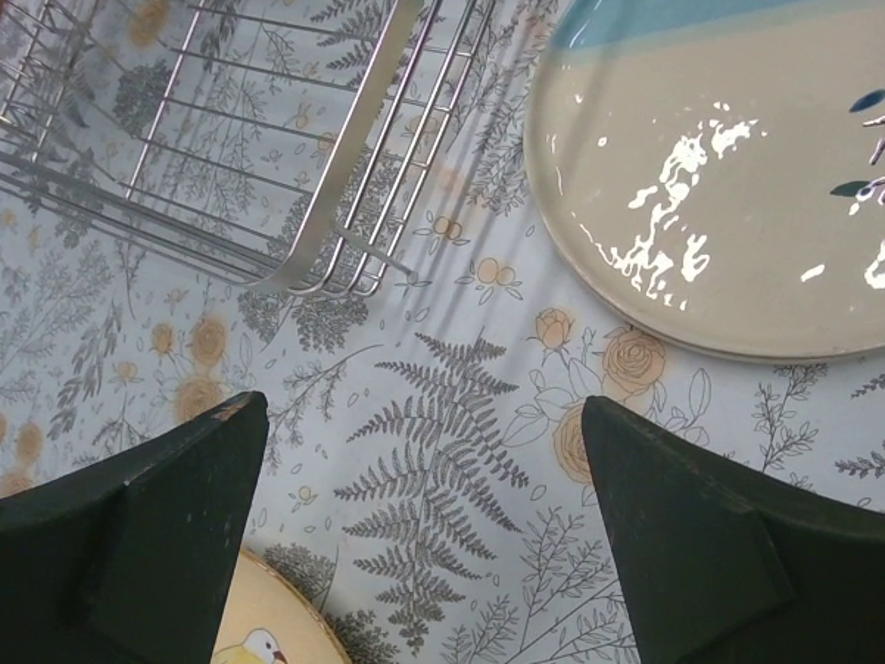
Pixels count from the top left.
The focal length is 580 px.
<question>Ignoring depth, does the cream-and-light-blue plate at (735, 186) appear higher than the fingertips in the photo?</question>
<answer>yes</answer>
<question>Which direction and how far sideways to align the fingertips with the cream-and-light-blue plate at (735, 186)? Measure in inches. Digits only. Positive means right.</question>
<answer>5.0</answer>
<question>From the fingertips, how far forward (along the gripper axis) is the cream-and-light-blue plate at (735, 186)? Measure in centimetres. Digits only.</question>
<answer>11.9</answer>
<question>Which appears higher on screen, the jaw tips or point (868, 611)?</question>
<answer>the jaw tips</answer>
